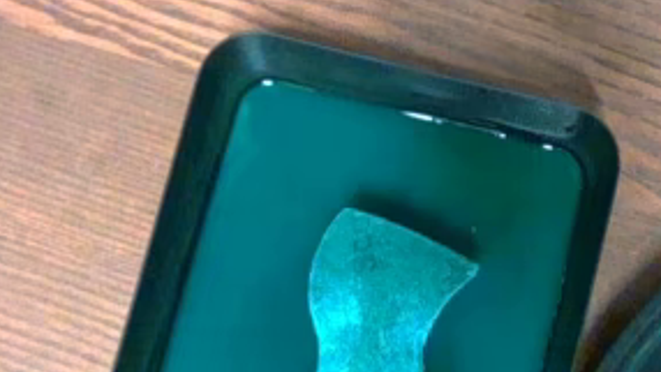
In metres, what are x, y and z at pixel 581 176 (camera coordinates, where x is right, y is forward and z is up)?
(0.120, 0.350, 0.005)

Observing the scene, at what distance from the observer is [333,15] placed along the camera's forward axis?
0.391 metres

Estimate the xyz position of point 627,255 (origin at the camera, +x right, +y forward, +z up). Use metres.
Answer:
(0.142, 0.344, -0.033)

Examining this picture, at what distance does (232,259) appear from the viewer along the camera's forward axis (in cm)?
36.4

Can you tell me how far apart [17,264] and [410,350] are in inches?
7.73

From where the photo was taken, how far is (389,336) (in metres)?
0.319

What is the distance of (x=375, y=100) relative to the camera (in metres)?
0.372

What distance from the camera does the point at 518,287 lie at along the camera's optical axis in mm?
344

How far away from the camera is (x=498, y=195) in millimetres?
354

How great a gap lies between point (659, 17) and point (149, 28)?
25.6cm

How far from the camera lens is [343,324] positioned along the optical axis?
0.323m

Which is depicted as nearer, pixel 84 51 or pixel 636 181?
pixel 636 181

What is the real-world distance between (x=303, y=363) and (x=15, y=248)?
15.2 cm

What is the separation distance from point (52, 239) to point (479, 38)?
231 millimetres

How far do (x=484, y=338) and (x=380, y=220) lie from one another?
76 millimetres

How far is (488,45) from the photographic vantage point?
37.8cm

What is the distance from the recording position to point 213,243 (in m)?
0.366

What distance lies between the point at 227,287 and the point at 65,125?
117mm

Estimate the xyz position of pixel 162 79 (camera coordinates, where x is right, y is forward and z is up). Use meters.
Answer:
(-0.082, 0.394, 0.051)
